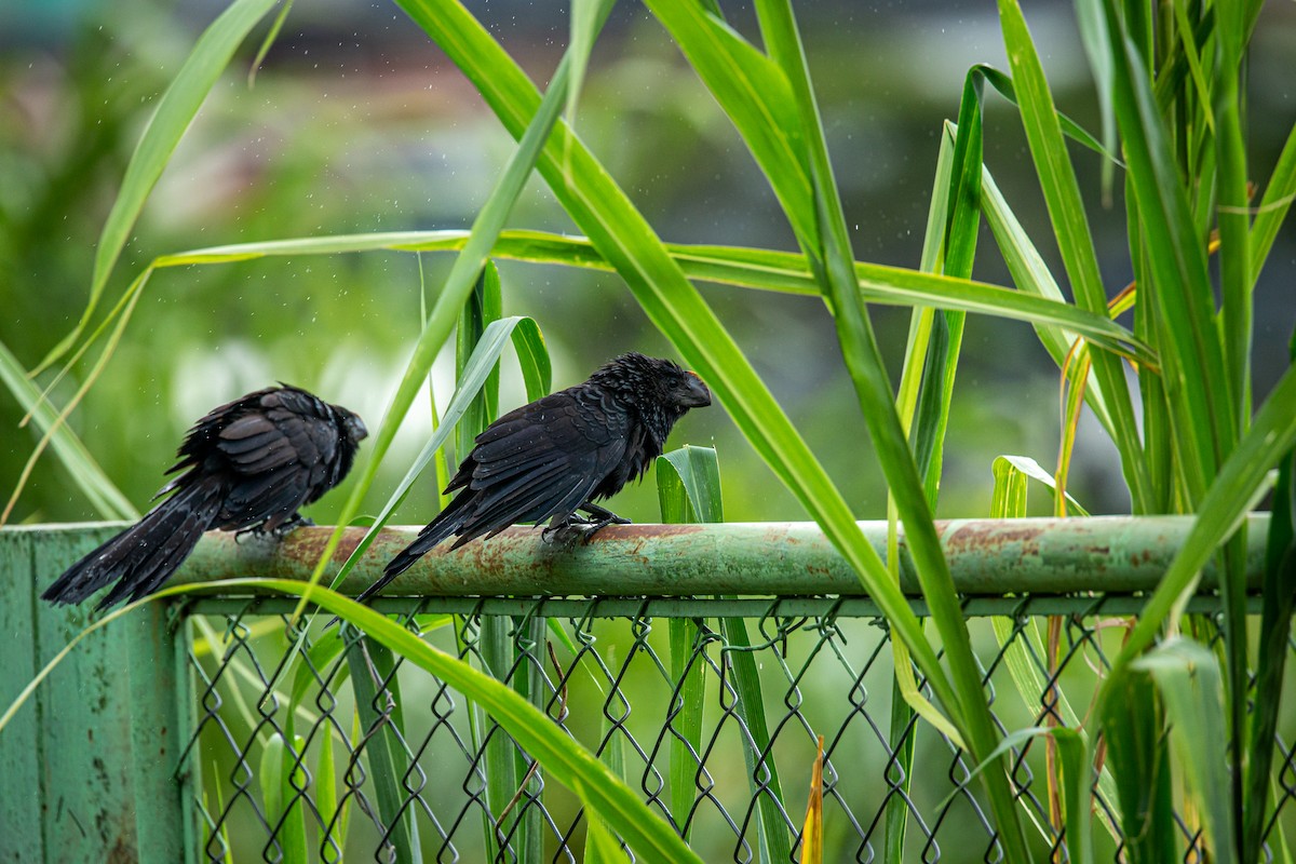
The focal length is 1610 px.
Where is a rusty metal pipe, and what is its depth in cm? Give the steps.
Location: (726, 558)
Endpoints: (9, 531), (1261, 550)
Apparent size = √((1261 − 9)² + (550 − 531)²) = 1252 px
True size ≈ 88.0 cm
Distance = focal length × true size / apparent size = 1610 × 88.0 / 1252 = 113.2 cm
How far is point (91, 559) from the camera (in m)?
1.430
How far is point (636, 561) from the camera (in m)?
1.171
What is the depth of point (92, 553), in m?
1.441
